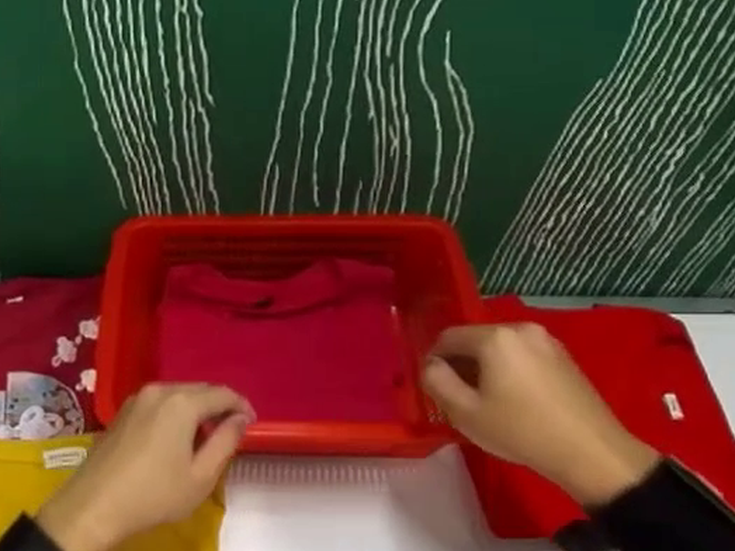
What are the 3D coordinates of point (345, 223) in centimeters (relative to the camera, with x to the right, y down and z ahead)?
(-2.5, -5.3, 80.2)

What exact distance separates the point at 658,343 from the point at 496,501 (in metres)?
0.272

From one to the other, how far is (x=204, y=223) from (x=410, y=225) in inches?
8.23

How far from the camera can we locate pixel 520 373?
1.760ft

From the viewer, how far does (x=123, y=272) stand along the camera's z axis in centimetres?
70.4

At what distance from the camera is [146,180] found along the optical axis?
2.397ft

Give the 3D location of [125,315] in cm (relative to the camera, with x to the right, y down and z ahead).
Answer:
(-22.7, 3.6, 68.5)

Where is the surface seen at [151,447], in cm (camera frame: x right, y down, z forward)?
(-14.1, 11.5, 47.8)

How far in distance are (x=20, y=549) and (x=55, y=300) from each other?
0.397 metres

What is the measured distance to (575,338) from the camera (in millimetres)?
856

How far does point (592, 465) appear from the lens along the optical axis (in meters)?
0.508

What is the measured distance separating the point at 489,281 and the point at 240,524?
0.413 metres

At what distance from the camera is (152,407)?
0.493 meters

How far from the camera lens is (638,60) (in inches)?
28.37

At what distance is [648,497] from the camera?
49.4 centimetres

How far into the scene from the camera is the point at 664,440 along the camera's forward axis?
797 millimetres
